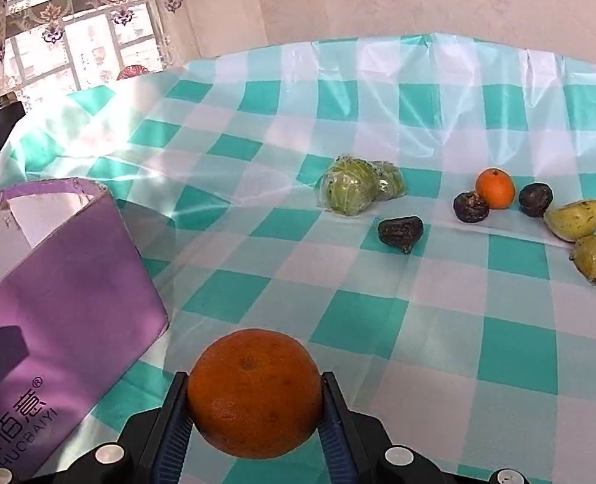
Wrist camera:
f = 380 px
From the camera, how far is point (x=128, y=202), in cm?
40.9cm.

Measure point (x=3, y=110) to point (x=128, y=202), straight line. Answer in cm.
Just about 30.2cm.

distance from camera to point (x=139, y=243), in cm?
Estimated at 40.3cm.

Give me the depth of point (x=3, y=110). Answer in cm.
It's 43.0cm away.

Given 90cm, is point (x=475, y=185) nearer the camera than that? Write 1 for yes and 0 for no.
1

From the camera's point of view, which is nearer: point (x=318, y=328) or point (x=313, y=122)?
Going with point (x=318, y=328).

